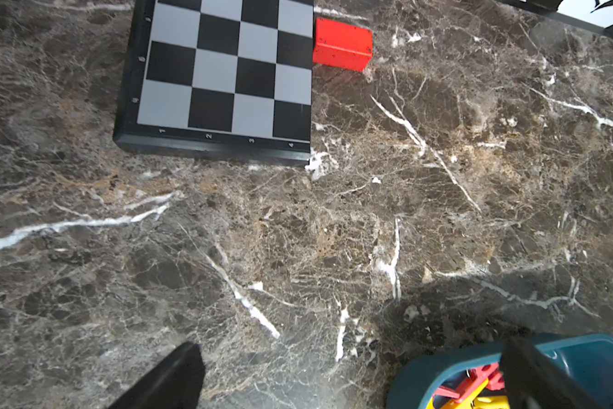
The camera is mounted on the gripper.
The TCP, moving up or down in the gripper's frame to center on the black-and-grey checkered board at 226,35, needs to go 0.071m up.
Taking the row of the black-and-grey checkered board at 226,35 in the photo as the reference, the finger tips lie below it.
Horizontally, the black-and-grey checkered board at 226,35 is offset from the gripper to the left.
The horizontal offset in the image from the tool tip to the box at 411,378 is 0.050m to the right.
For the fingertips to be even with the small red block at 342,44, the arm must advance 0.257m.
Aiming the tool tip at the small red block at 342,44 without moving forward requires 0.006m to the left and 0.062m up.
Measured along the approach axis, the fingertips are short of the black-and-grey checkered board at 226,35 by 0.220m.
